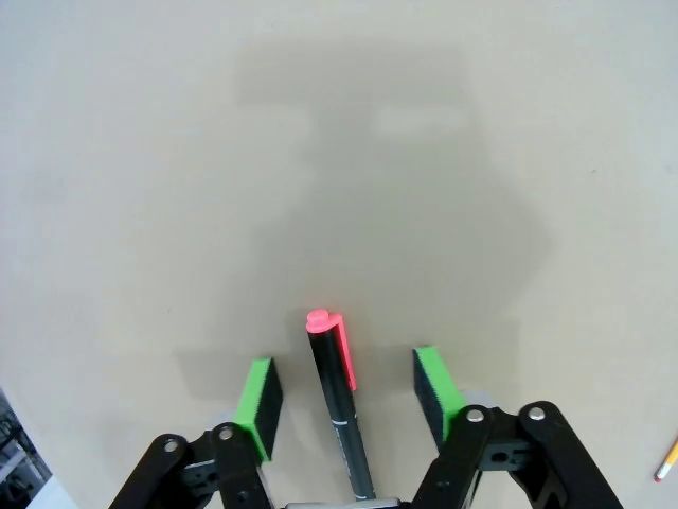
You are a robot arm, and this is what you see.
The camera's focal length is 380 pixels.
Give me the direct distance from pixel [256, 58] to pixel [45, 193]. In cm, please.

About 12.1 centimeters.

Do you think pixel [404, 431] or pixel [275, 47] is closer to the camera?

Pixel [275, 47] is nearer the lens.

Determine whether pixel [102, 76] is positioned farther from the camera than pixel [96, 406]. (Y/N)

N

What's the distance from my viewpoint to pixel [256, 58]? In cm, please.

Approximately 12.3 centimeters.

